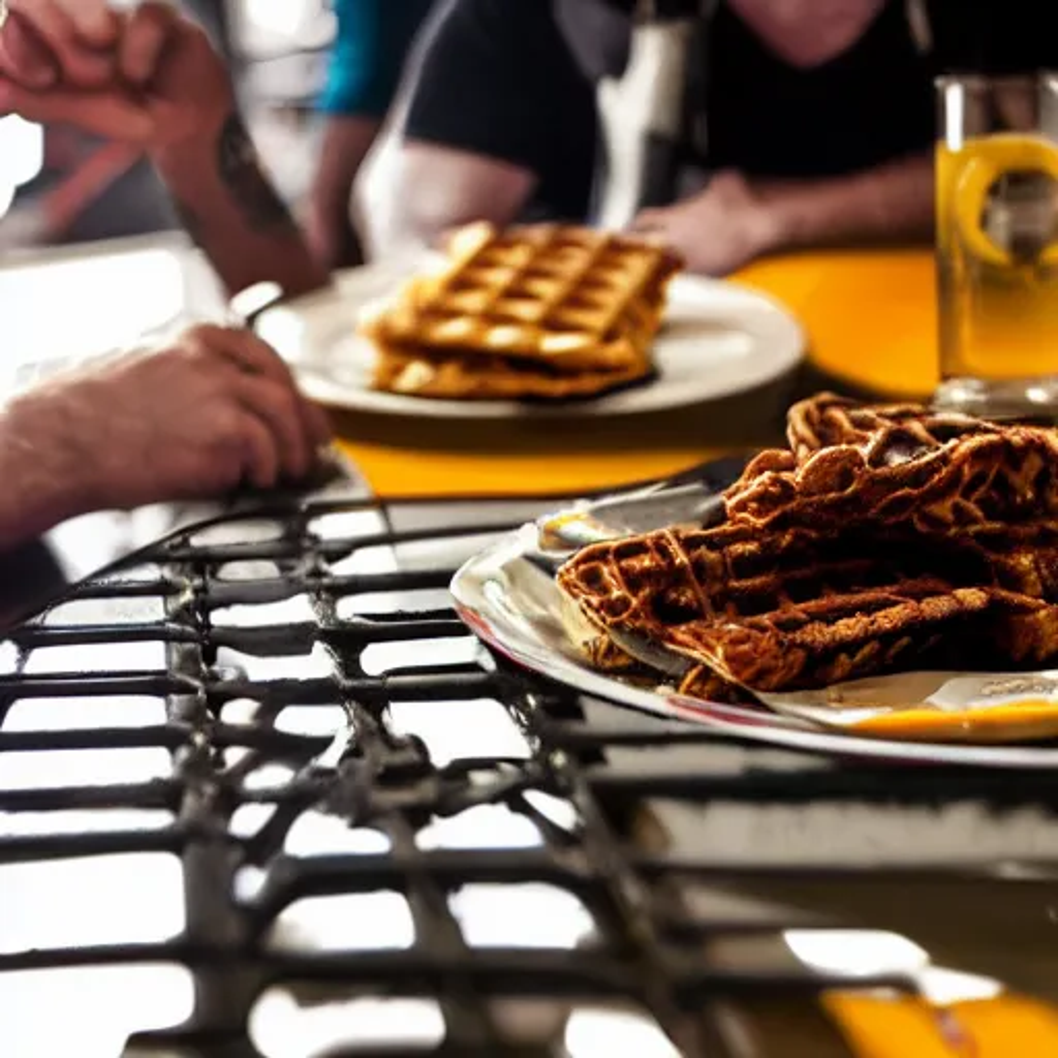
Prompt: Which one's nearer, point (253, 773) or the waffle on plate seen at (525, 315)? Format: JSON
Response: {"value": "point (253, 773)"}

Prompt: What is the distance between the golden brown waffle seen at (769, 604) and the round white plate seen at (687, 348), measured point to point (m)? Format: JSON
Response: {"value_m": 0.397}

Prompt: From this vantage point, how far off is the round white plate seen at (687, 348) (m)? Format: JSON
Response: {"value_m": 1.202}

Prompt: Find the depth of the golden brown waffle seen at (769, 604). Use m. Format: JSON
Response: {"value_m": 0.820}

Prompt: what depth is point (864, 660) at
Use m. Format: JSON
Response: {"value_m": 0.797}

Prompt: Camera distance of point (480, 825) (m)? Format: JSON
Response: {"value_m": 0.741}

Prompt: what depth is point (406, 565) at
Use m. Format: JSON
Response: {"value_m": 0.926}

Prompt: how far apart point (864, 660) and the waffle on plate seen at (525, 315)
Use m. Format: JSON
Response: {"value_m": 0.408}

